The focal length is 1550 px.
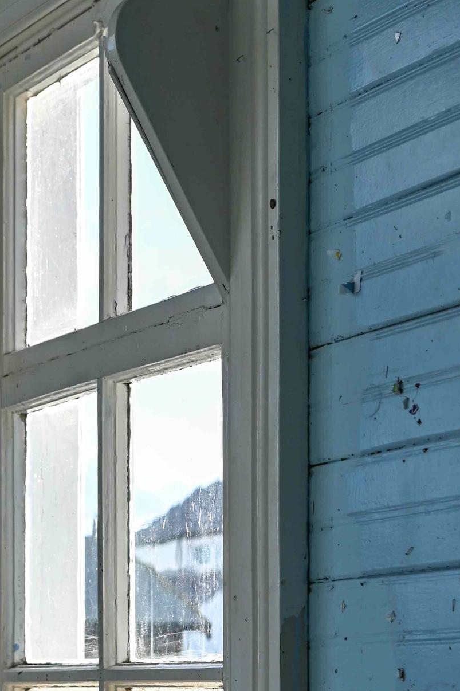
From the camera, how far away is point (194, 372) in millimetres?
2045

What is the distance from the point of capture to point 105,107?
2.30 meters

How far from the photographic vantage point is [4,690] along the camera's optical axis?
7.98ft

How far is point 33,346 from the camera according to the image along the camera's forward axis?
8.04ft

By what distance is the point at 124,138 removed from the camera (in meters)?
2.27

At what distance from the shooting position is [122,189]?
225cm

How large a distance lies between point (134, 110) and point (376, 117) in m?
0.34

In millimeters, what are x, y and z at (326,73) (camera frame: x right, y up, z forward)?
(111, 311, 1798)

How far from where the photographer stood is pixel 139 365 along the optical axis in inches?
84.0

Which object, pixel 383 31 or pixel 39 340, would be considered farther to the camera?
pixel 39 340

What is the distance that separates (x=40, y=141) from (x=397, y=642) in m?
1.27

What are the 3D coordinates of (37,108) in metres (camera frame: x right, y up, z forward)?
(-0.32, 0.39, 2.59)

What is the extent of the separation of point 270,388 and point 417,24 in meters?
0.43

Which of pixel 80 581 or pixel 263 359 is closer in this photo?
pixel 263 359

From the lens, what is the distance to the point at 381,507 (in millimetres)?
1628

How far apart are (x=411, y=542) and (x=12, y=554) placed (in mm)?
1067

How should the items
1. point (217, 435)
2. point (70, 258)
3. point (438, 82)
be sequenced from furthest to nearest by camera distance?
point (70, 258), point (217, 435), point (438, 82)

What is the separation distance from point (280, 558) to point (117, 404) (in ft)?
1.78

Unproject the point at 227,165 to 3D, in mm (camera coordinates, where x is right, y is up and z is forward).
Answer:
(-3, 218, 1909)

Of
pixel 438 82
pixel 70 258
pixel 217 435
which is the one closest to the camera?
pixel 438 82

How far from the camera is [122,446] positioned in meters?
2.18

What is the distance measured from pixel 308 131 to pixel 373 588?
1.79 ft

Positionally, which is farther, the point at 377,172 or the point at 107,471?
the point at 107,471
